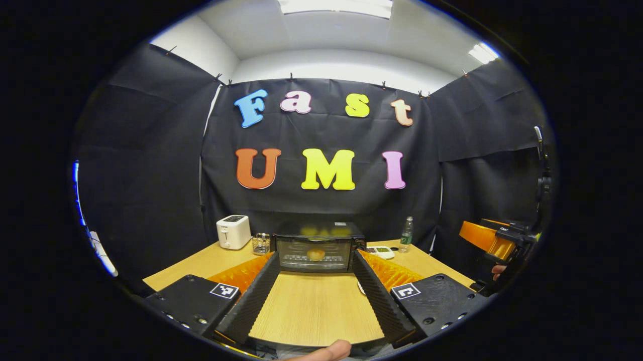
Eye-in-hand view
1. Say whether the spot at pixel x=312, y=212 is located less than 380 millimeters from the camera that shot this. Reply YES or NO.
NO.
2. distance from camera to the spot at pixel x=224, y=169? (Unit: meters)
Approximately 0.894 meters.
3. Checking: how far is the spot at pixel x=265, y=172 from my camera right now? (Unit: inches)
Approximately 36.1 inches.
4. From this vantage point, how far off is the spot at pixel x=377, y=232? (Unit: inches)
Approximately 36.9 inches.
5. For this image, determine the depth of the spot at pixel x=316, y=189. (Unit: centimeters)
Approximately 92.9 centimeters.
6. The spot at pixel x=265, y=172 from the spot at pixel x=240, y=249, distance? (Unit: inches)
Approximately 20.4 inches.
